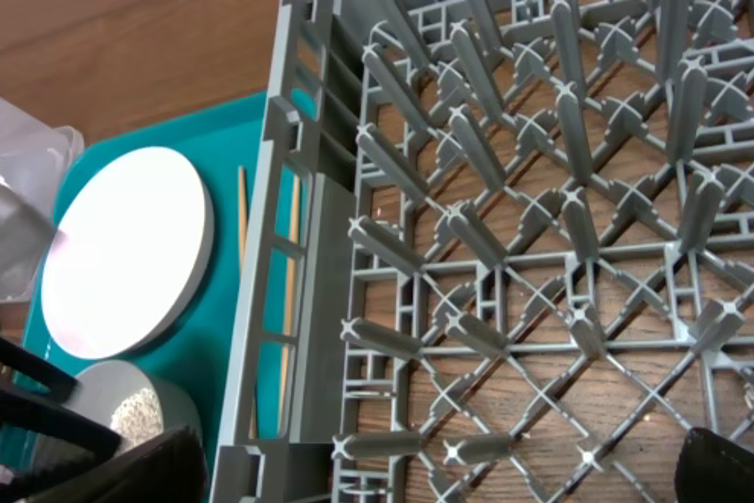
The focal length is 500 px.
Should the end effector go left or right so it's aligned with the dish rack at (x=314, y=275)?
=> left
How much reach is still needed along the approach axis to get level with the dish rack at (x=314, y=275)? Report lengths in m. Leave out the unit.
=> 0.190
